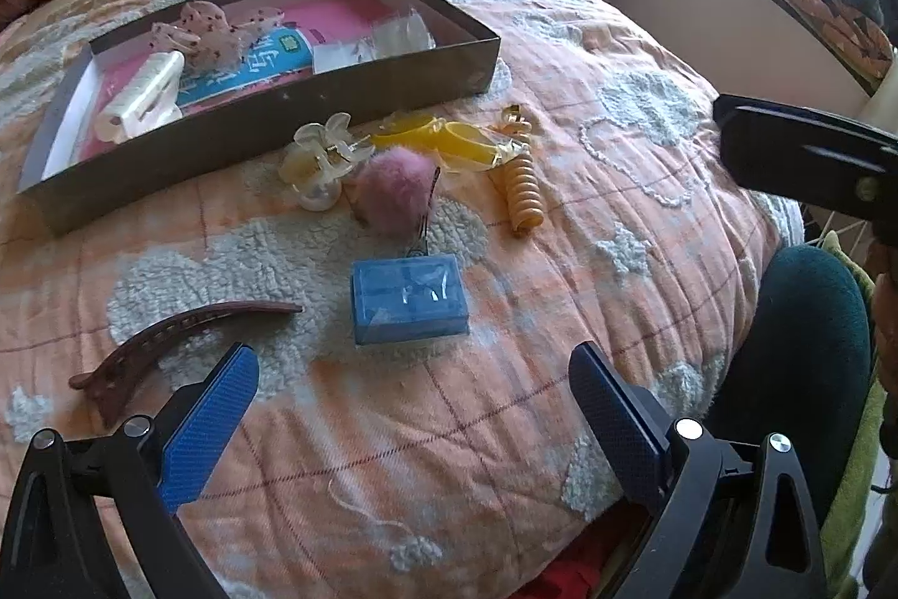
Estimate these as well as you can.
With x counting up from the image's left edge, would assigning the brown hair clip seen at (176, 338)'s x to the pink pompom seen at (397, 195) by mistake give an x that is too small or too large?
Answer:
too small
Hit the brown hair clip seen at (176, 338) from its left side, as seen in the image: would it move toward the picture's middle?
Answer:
yes
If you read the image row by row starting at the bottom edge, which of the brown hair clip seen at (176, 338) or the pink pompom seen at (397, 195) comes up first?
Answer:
the brown hair clip
